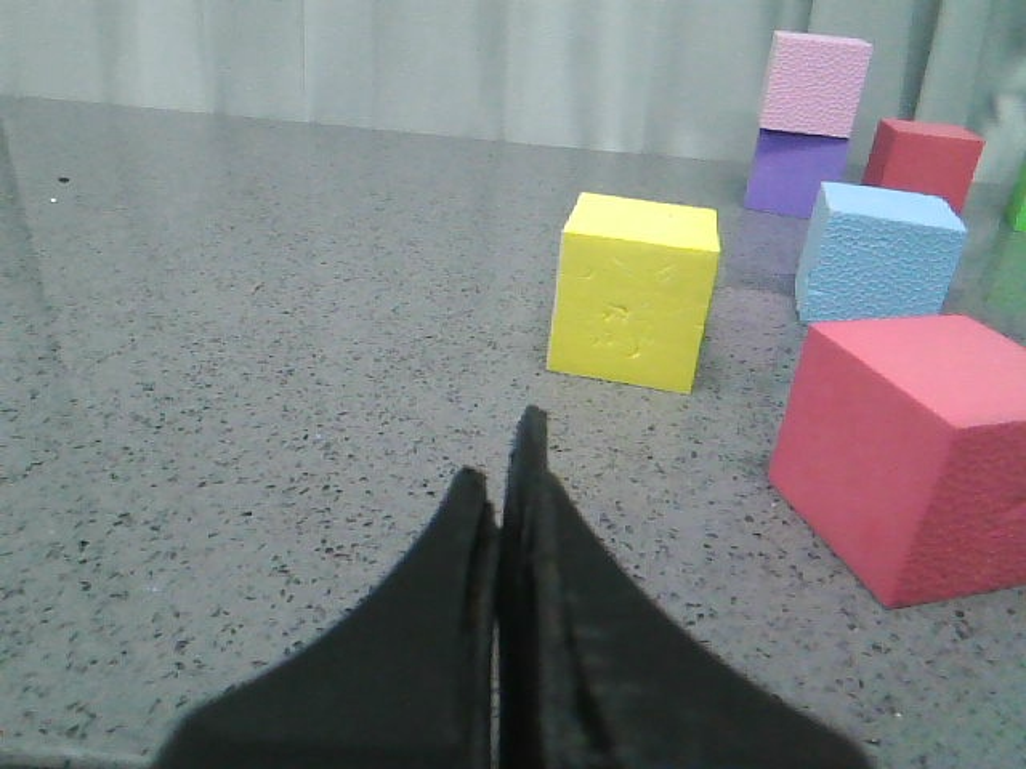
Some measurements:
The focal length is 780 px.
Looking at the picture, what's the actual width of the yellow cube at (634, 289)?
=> 6.0 centimetres
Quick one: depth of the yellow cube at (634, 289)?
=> 30.5 centimetres
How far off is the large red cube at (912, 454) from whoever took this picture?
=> 20.7 centimetres
